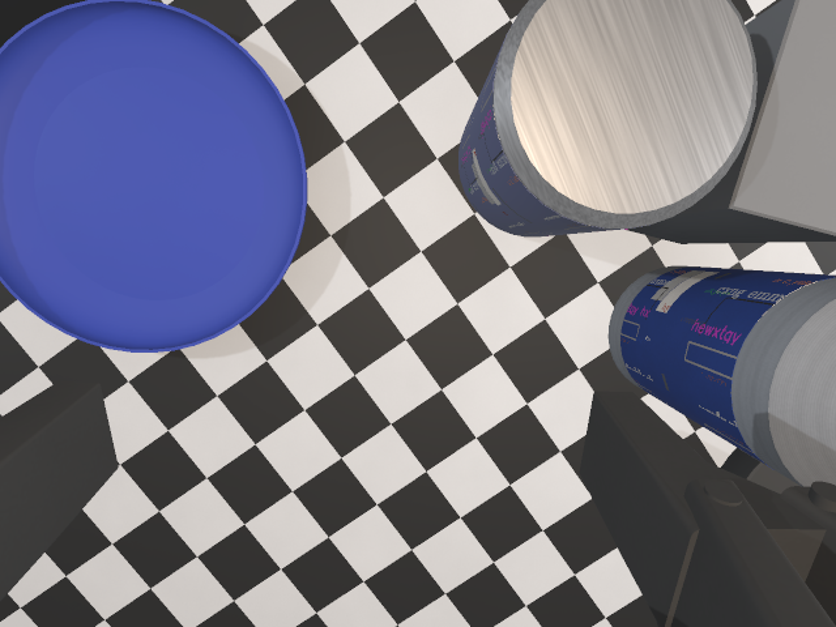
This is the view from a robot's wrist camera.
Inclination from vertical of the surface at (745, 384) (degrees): 0 deg
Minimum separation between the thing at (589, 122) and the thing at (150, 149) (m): 0.072 metres
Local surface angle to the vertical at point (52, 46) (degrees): 61 deg
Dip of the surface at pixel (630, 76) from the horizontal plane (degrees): 0 deg
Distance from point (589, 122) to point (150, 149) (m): 0.206 metres
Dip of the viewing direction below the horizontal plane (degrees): 82 deg
